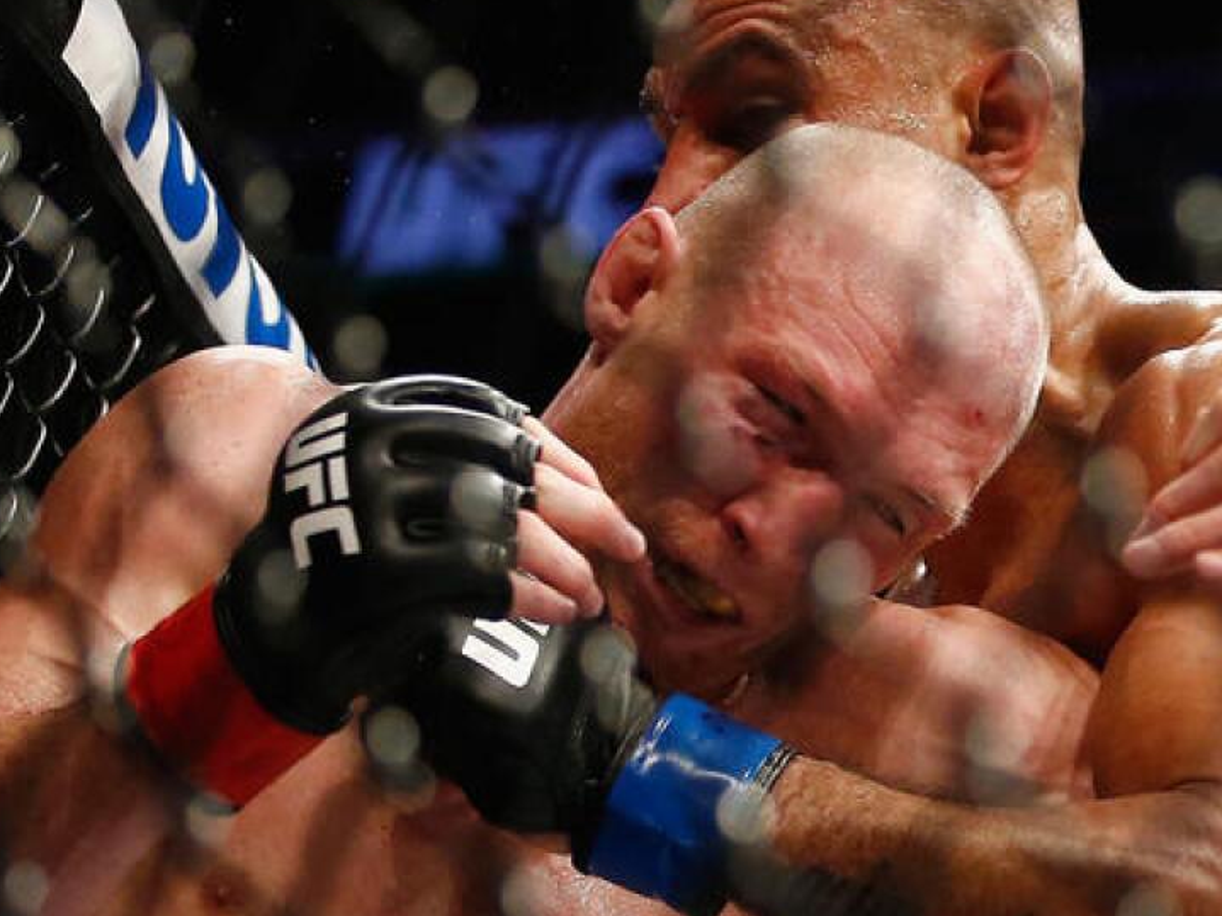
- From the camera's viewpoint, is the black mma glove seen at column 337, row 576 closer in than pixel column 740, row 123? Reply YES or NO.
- YES.
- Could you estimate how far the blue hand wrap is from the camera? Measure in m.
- It's 1.54 metres away.
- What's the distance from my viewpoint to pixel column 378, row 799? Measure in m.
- It's about 1.66 metres away.
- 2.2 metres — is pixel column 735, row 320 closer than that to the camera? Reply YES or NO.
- YES.
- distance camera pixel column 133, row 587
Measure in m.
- Roughly 1.61 metres from the viewpoint.
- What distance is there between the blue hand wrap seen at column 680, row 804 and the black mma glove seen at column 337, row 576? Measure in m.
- It comes to 0.20 metres.
